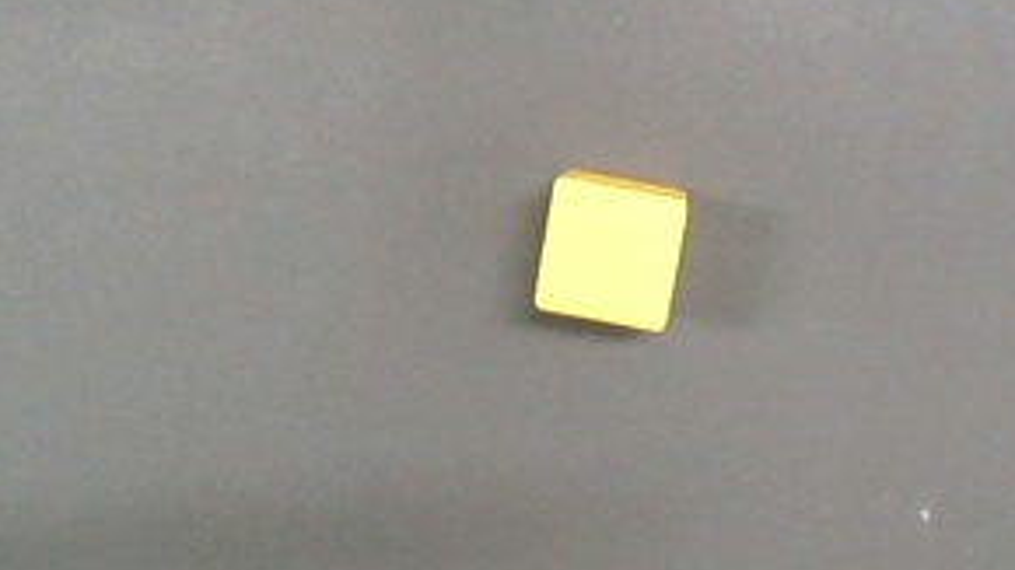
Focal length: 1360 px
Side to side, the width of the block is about 5.1 cm.
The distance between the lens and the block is 50.3 cm.
